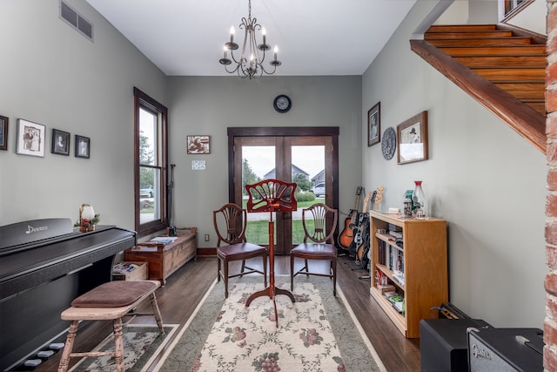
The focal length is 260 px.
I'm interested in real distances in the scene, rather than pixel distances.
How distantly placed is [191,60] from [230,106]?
92cm

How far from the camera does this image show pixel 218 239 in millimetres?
3166

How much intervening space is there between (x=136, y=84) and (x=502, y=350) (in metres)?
4.37

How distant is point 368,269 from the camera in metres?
3.59

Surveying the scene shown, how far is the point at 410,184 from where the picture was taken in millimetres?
2842

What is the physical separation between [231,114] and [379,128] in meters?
2.47

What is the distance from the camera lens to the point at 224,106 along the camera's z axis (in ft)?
14.9

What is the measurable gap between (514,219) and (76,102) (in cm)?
364

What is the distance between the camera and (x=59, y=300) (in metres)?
2.16

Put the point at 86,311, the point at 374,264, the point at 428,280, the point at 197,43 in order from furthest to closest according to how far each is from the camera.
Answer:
the point at 197,43
the point at 374,264
the point at 428,280
the point at 86,311

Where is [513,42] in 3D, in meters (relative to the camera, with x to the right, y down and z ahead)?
(1.86, -1.14, 2.06)

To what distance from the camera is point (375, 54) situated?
382cm

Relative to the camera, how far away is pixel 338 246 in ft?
14.6

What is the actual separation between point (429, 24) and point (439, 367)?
2710 mm

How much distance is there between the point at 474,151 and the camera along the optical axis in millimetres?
1840

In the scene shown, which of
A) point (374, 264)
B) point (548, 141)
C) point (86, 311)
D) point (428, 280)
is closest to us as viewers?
point (548, 141)

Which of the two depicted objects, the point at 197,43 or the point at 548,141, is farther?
the point at 197,43

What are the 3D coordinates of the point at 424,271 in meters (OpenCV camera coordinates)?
(1.15, 0.67, 2.05)

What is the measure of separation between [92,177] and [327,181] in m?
3.40

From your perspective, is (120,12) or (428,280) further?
(120,12)

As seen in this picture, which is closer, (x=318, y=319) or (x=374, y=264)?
(x=318, y=319)

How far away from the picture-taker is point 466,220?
1916mm

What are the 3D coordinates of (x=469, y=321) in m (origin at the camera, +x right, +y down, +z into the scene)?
(1.17, 0.84, 1.60)
